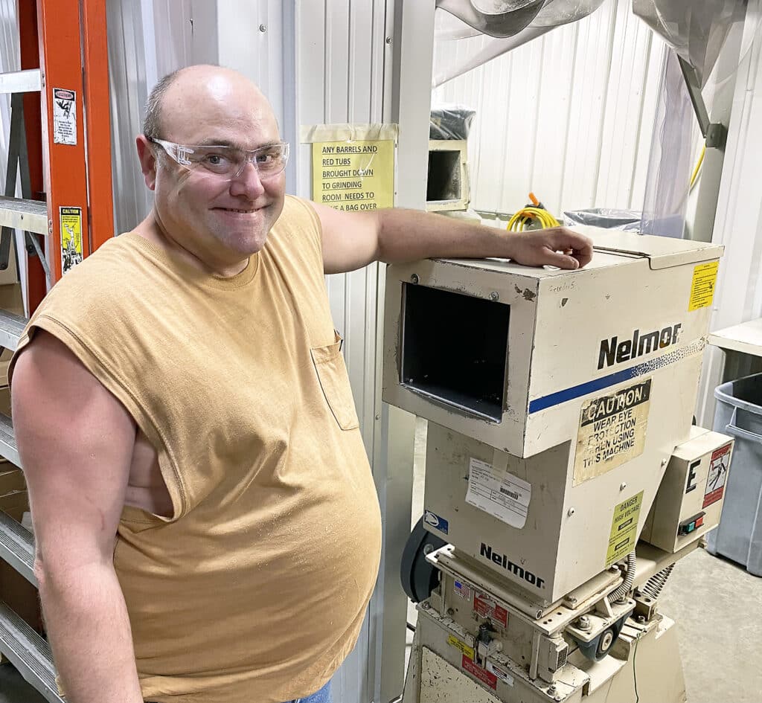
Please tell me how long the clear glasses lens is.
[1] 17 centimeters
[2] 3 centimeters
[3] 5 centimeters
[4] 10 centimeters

[1] 17 centimeters

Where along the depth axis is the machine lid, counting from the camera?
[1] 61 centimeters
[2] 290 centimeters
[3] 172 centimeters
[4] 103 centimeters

[3] 172 centimeters

